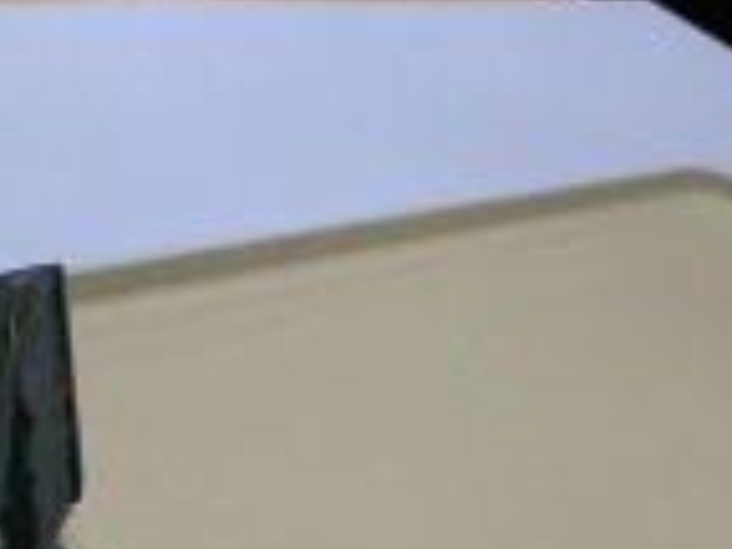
In three-dimensional space, how far apart are the tray located at column 531, row 485 and the spot at column 165, row 261?
132 mm
How far is the spot at column 104, row 256 from where the picture was taken?
362 mm
